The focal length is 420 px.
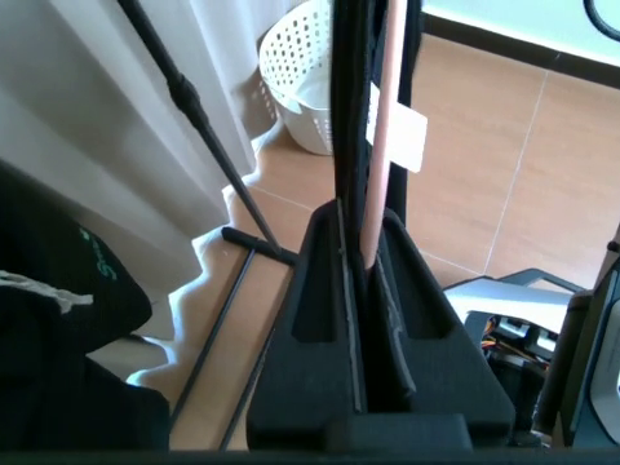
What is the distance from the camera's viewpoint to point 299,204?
140.1 centimetres

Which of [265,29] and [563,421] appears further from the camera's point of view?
[265,29]

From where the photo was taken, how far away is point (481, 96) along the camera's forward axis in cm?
147.0

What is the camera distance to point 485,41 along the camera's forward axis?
4.848 ft

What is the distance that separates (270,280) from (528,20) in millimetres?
1188

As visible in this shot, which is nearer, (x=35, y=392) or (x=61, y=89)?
(x=35, y=392)

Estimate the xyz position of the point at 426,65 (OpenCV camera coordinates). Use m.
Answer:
(0.431, -0.618, 1.531)

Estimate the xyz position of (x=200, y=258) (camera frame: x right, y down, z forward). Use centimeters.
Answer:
(-35.4, 8.6, 136.5)

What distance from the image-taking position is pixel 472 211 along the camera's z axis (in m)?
1.34

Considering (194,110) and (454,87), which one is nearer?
(194,110)

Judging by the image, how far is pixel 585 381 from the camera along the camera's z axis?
0.37 m

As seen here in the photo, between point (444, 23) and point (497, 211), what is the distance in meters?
0.71

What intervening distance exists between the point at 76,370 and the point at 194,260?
84.2 centimetres

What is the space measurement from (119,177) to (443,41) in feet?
4.23

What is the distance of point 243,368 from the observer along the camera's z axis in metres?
1.24

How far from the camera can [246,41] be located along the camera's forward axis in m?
1.04

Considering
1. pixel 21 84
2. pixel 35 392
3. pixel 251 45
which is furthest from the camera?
pixel 251 45

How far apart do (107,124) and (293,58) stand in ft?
2.54

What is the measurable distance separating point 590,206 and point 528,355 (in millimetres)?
596

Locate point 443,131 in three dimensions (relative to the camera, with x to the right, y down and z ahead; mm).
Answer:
(463, -352, 1441)

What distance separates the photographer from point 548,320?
0.93m

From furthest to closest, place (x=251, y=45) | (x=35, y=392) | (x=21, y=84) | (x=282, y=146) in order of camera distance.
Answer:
(x=282, y=146) > (x=251, y=45) > (x=21, y=84) > (x=35, y=392)

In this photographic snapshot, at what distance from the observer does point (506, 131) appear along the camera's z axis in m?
1.42
